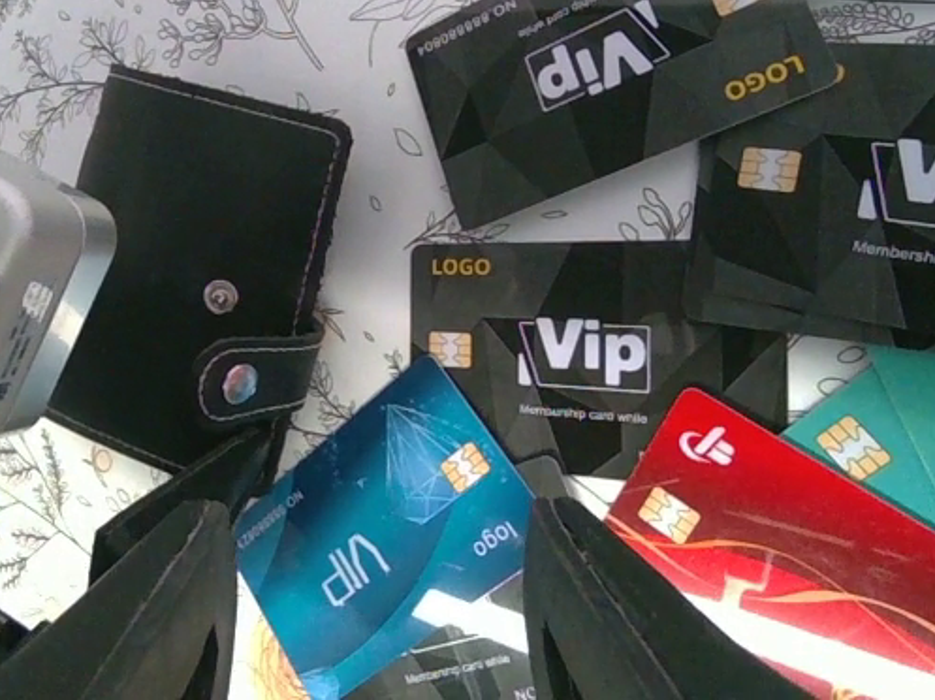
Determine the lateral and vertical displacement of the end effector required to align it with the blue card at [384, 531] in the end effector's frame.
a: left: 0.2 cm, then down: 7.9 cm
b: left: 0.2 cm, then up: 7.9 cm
a
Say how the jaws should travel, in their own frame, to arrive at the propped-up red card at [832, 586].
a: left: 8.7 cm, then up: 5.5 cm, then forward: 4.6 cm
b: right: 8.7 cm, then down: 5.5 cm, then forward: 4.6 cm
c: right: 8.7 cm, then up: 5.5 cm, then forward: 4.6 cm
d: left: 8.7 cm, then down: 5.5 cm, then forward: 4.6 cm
b
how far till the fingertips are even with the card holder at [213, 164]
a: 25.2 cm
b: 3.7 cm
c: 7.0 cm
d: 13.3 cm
d
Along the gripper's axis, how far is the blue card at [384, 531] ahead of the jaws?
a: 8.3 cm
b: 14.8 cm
a
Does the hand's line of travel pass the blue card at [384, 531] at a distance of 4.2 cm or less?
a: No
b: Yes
a
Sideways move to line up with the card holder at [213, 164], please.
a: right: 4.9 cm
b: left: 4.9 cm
b
